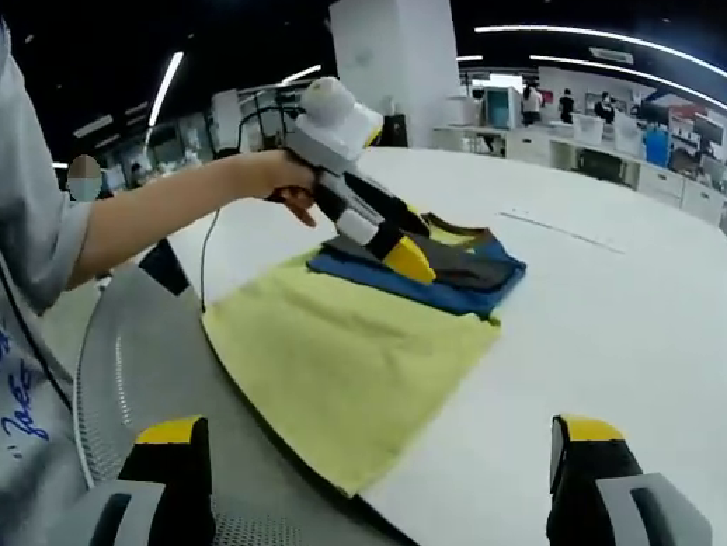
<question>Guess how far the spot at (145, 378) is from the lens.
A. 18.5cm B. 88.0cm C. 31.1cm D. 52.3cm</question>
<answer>C</answer>
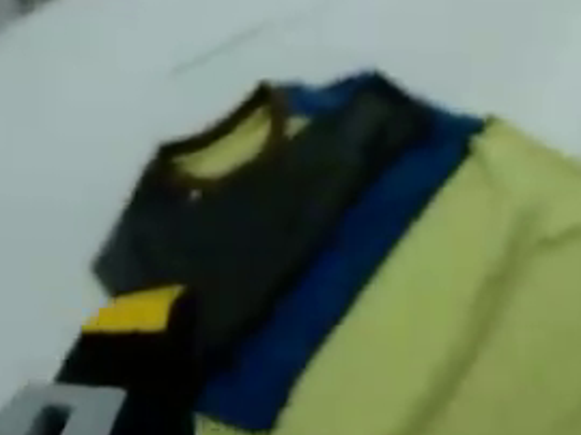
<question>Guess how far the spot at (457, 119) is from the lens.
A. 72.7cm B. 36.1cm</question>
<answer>B</answer>
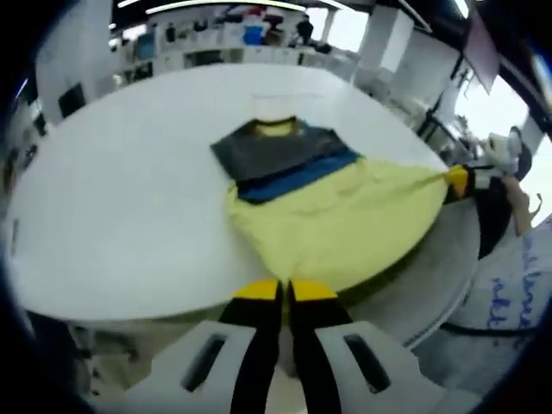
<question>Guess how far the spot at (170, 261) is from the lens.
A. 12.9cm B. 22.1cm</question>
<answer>B</answer>
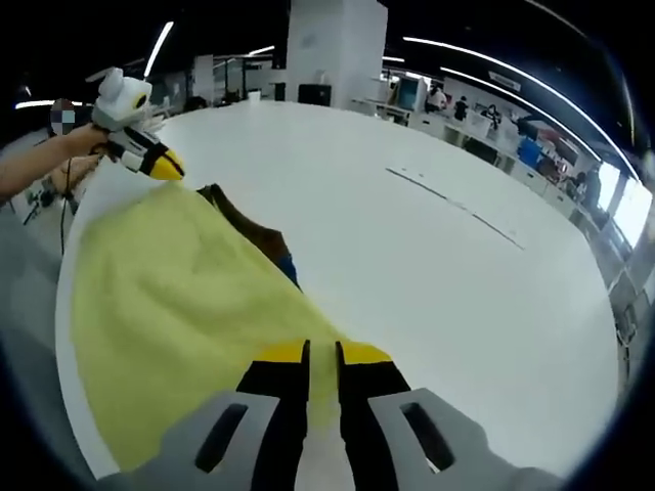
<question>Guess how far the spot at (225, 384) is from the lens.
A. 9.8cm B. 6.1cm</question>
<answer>A</answer>
